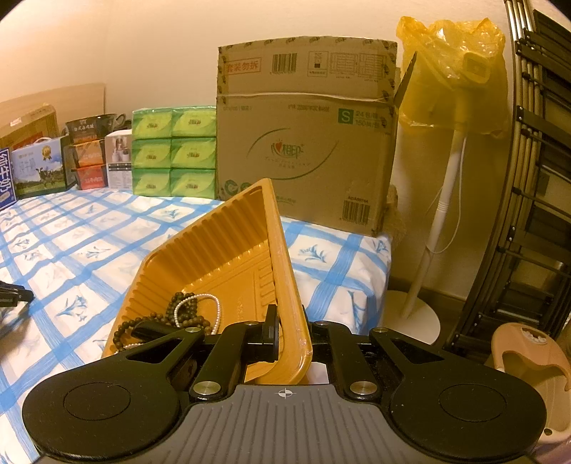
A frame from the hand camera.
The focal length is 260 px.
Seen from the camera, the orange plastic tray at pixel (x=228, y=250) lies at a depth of 34.1 cm.
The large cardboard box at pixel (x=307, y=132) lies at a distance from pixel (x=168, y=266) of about 35.4 cm.
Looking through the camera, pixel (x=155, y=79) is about 118.7 cm away.
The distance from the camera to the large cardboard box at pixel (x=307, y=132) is 48.9 cm.
